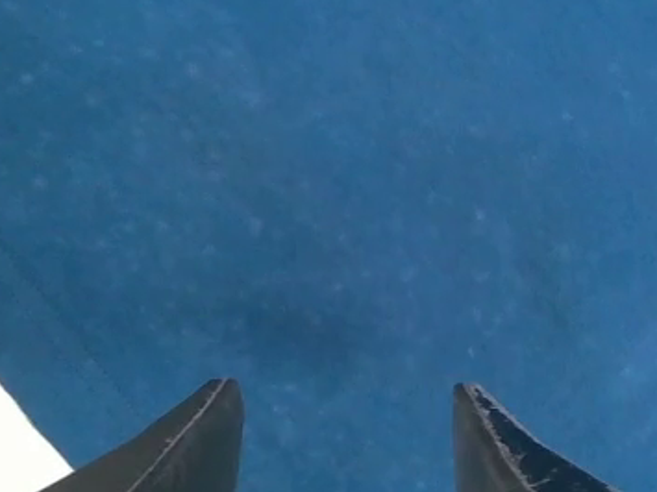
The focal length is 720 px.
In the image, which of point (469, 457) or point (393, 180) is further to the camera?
point (393, 180)

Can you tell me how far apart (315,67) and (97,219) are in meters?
0.070

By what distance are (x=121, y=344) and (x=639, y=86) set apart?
167 millimetres

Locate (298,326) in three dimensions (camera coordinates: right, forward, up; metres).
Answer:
(-0.008, 0.209, -0.023)

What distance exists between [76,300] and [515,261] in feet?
0.410

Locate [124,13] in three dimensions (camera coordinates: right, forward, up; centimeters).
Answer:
(-5.1, 18.7, 5.8)

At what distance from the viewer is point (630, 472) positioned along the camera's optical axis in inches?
9.22

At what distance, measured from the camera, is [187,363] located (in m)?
0.207

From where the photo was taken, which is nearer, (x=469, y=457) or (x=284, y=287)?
(x=469, y=457)

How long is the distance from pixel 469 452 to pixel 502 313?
0.107 meters

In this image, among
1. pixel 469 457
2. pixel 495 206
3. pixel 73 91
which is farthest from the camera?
pixel 495 206

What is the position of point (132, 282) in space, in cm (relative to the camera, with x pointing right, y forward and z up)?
(-5.3, 20.0, -1.0)

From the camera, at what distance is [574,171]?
0.210 meters

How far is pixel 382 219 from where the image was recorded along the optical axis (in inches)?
8.09

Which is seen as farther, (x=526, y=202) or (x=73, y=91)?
(x=526, y=202)

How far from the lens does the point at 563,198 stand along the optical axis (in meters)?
0.211

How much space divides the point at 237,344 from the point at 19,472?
0.071m

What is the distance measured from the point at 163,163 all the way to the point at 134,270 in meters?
0.030

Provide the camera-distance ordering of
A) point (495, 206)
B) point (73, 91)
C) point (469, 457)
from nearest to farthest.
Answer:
1. point (469, 457)
2. point (73, 91)
3. point (495, 206)

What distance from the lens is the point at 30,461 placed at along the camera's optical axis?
0.675 ft

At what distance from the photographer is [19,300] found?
19.7cm

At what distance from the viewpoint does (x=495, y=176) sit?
207 millimetres

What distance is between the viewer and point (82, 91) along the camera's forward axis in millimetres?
189
